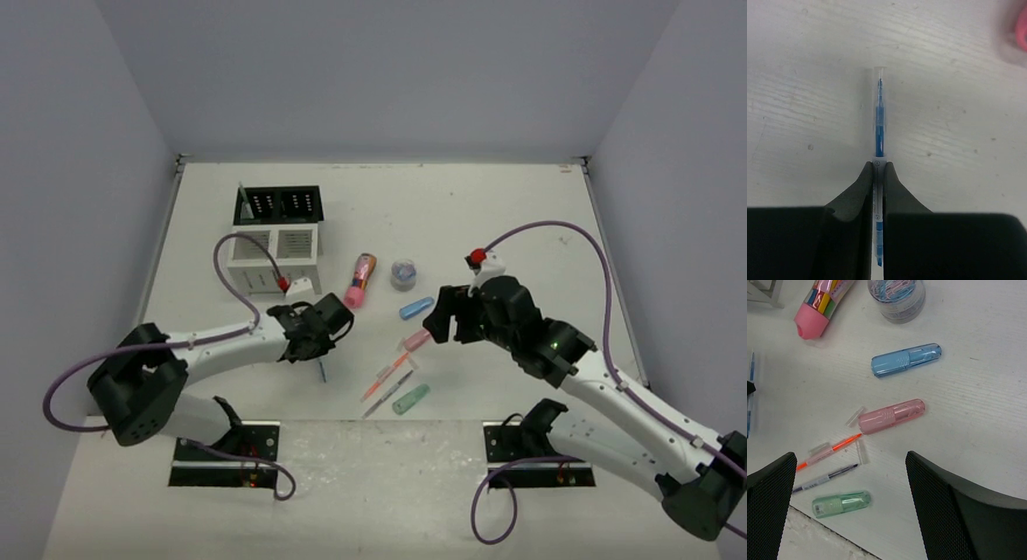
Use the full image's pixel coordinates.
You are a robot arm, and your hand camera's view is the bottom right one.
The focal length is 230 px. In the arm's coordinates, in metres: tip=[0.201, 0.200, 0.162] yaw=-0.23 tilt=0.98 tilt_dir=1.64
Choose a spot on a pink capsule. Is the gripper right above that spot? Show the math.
Pink capsule: pixel (892, 415)
Spot straight below the gripper: (901, 442)
Offset right in the image ≈ -0.008 m
Offset up in the image ≈ 0.032 m
Image right, in the arm's axes = (cos(yaw), sin(yaw)) = (cos(-0.23), sin(-0.23)) = (0.974, -0.228)
Image up, in the arm's axes = (-sin(yaw), cos(yaw)) = (0.228, 0.974)
Move = offset right × image right + offset up × image up = -0.008 × (0.974, -0.228) + 0.032 × (0.228, 0.974) = (0.000, 0.033) m
Goal = tip + move = (0.201, 0.200) + (0.000, 0.033) = (0.201, 0.233) m
Distance to move = √(0.000² + 0.033²) = 0.033 m
Lined up (within 0.02 m)? 0.033 ≥ 0.02, so no
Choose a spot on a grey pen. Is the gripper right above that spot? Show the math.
Grey pen: pixel (825, 480)
Spot straight below the gripper: (901, 442)
Offset right in the image ≈ -0.105 m
Offset up in the image ≈ -0.054 m
Image right, in the arm's axes = (cos(yaw), sin(yaw)) = (cos(-0.23), sin(-0.23)) = (0.974, -0.228)
Image up, in the arm's axes = (-sin(yaw), cos(yaw)) = (0.228, 0.974)
Move = offset right × image right + offset up × image up = -0.105 × (0.974, -0.228) + (-0.054) × (0.228, 0.974) = (-0.115, -0.029) m
Goal = tip + move = (0.201, 0.200) + (-0.115, -0.029) = (0.086, 0.171) m
Distance to move = √((-0.115)² + (-0.029)²) = 0.119 m
Lined up (within 0.02 m)? 0.119 ≥ 0.02, so no
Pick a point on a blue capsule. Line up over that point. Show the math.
Blue capsule: pixel (907, 359)
Spot straight below the gripper: (901, 442)
Offset right in the image ≈ 0.011 m
Offset up in the image ≈ 0.099 m
Image right, in the arm's axes = (cos(yaw), sin(yaw)) = (cos(-0.23), sin(-0.23)) = (0.974, -0.228)
Image up, in the arm's axes = (-sin(yaw), cos(yaw)) = (0.228, 0.974)
Move = offset right × image right + offset up × image up = 0.011 × (0.974, -0.228) + 0.099 × (0.228, 0.974) = (0.033, 0.094) m
Goal = tip + move = (0.201, 0.200) + (0.033, 0.094) = (0.234, 0.294) m
Distance to move = √(0.033² + 0.094²) = 0.100 m
Lined up before the move (within 0.02 m)? 0.100 ≥ 0.02, so no
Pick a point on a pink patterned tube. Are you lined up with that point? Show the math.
Pink patterned tube: pixel (822, 303)
Spot straight below the gripper: (901, 442)
Offset right in the image ≈ -0.094 m
Offset up in the image ≈ 0.180 m
Image right, in the arm's axes = (cos(yaw), sin(yaw)) = (cos(-0.23), sin(-0.23)) = (0.974, -0.228)
Image up, in the arm's axes = (-sin(yaw), cos(yaw)) = (0.228, 0.974)
Move = offset right × image right + offset up × image up = -0.094 × (0.974, -0.228) + 0.180 × (0.228, 0.974) = (-0.051, 0.197) m
Goal = tip + move = (0.201, 0.200) + (-0.051, 0.197) = (0.150, 0.397) m
Distance to move = √((-0.051)² + 0.197²) = 0.203 m
Lined up (within 0.02 m)? 0.203 ≥ 0.02, so no
